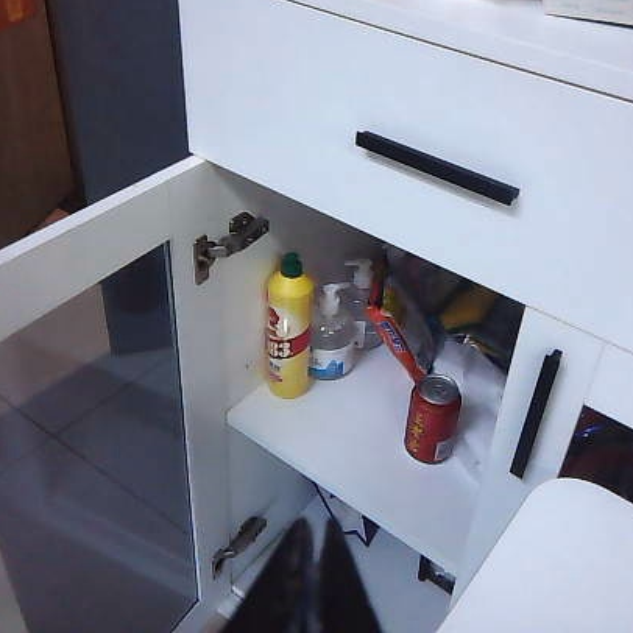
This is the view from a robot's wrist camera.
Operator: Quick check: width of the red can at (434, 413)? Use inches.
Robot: 2.4 inches.
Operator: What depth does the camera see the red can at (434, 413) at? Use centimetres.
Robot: 89.5 centimetres.
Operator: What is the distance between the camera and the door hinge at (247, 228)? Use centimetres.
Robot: 84.8 centimetres.
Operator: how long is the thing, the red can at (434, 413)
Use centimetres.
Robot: 12.0 centimetres.
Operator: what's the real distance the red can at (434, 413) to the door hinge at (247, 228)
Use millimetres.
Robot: 329 millimetres.
